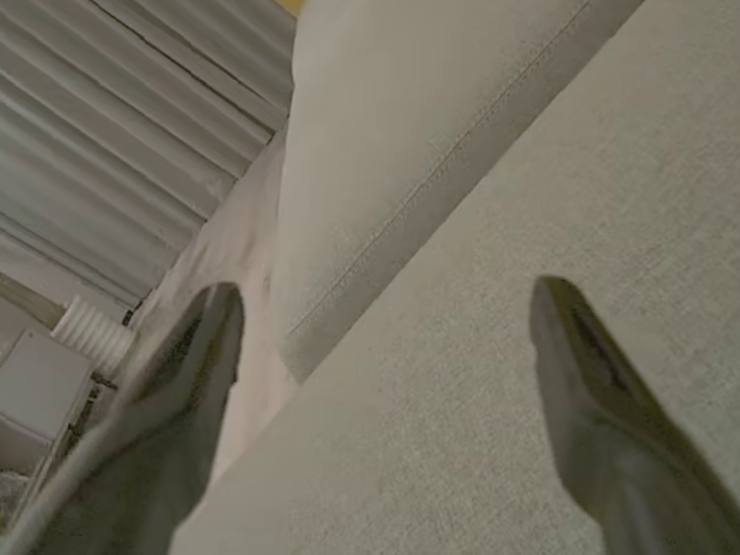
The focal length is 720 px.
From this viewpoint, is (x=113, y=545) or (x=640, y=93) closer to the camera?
(x=113, y=545)

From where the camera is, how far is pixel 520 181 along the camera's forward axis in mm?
379

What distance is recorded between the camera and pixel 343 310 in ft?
2.184

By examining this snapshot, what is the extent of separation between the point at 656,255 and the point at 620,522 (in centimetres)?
19.3

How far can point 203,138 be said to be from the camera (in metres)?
3.776

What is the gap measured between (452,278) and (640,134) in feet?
0.387

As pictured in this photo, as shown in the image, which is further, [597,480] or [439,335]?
[439,335]

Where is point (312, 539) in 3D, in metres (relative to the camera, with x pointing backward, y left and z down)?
(-0.326, 0.026, 0.118)

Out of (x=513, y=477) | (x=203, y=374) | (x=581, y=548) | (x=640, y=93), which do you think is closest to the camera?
(x=203, y=374)

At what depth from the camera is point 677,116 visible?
289 millimetres

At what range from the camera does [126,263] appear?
4071 mm

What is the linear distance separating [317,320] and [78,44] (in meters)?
3.399

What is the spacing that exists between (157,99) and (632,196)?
3.707 meters

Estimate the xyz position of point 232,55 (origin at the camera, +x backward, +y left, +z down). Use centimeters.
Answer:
(-359.3, 70.1, -113.1)

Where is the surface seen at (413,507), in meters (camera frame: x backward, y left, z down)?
(-0.279, -0.017, 0.089)

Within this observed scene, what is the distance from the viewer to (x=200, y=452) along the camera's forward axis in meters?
0.086

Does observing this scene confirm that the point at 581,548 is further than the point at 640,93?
No

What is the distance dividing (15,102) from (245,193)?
133.2 cm

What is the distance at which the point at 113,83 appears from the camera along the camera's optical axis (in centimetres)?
362.3

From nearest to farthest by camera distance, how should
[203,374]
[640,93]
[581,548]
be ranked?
[203,374] < [581,548] < [640,93]

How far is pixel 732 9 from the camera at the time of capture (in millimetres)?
306

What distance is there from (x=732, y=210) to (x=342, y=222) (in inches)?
18.82

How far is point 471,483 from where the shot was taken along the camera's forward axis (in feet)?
0.852
